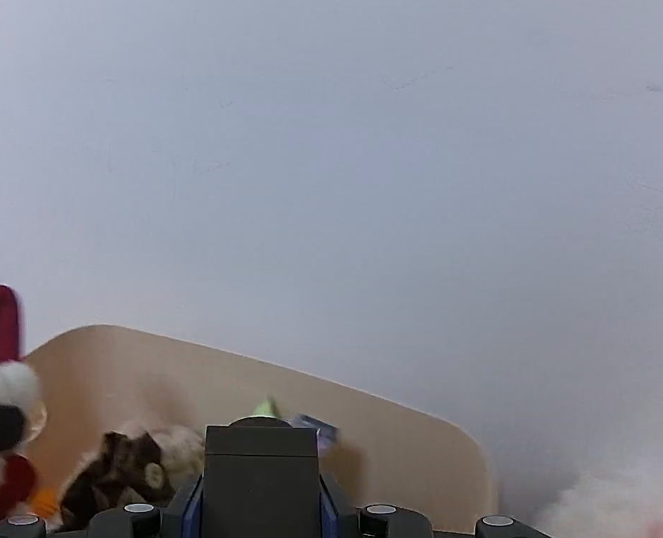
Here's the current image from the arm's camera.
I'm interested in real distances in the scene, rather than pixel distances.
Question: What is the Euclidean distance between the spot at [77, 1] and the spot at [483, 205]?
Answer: About 29.2 centimetres.

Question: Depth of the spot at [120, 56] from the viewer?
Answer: About 31.5 centimetres.

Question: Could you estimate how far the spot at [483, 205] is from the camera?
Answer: About 30.6 centimetres.

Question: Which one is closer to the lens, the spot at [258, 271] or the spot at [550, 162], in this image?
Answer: The spot at [550, 162].

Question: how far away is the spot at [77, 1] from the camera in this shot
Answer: About 29.9 centimetres.

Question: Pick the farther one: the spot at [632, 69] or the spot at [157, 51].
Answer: The spot at [157, 51].

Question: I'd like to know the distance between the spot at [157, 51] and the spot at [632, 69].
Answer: About 28.2 centimetres.

